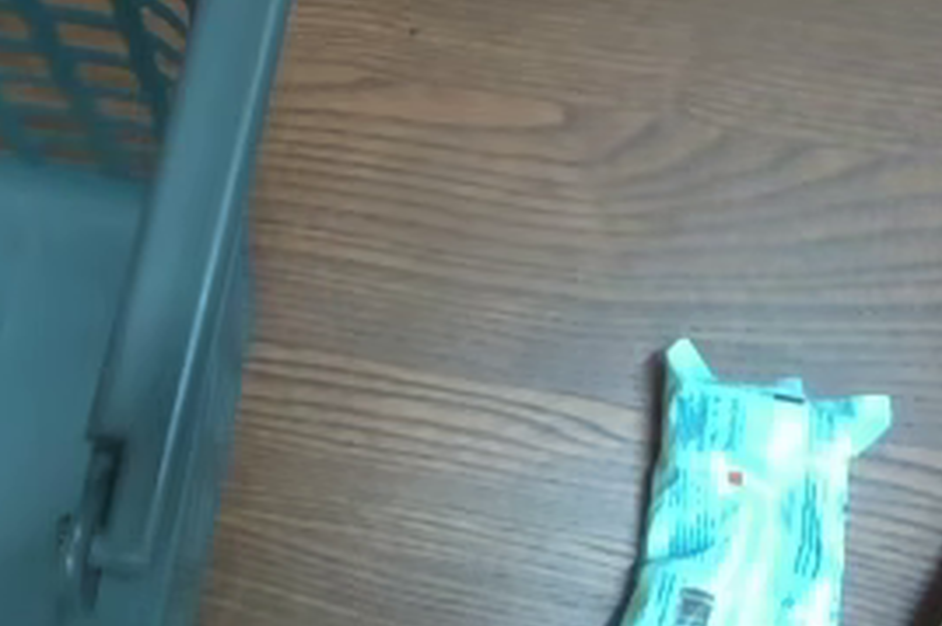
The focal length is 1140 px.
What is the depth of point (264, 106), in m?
0.192
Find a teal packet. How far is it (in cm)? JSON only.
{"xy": [730, 620], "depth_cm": 39.8}
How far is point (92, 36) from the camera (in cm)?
34.0
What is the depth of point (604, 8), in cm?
49.3
